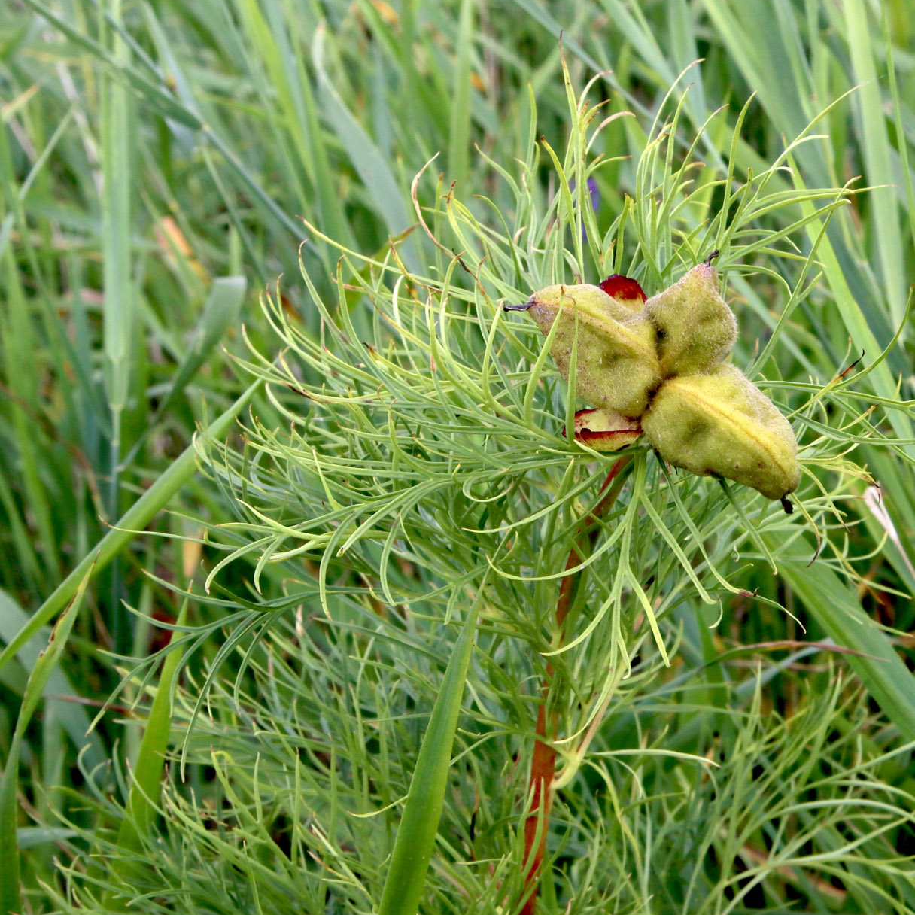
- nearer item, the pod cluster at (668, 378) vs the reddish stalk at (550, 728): pod cluster
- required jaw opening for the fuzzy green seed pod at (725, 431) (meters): 0.015
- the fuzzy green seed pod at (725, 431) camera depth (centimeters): 23.3
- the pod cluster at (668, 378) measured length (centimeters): 4.7
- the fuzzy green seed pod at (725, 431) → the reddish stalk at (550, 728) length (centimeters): 7.6
